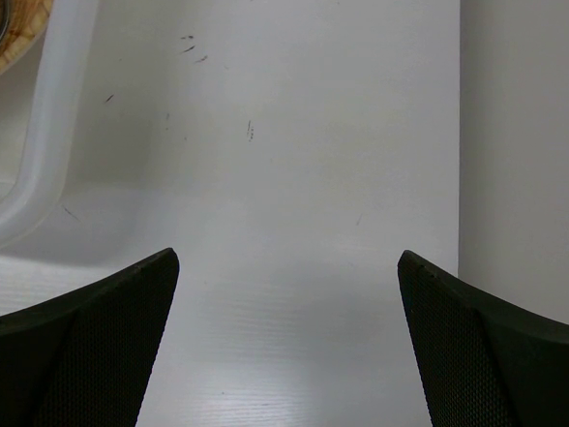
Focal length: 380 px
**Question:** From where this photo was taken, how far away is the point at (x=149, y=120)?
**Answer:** 32.4 cm.

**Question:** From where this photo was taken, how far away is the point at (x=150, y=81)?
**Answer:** 32.7 cm.

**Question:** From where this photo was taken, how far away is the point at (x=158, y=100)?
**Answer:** 32.8 cm.

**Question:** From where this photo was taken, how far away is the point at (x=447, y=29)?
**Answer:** 42.0 cm.

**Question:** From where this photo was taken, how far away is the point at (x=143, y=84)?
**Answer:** 32.6 cm.

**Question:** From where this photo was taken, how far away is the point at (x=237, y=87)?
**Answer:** 34.8 cm.

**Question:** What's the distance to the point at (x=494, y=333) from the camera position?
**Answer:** 7.3 cm.

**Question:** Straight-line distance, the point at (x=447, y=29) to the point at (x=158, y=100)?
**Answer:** 32.9 cm.

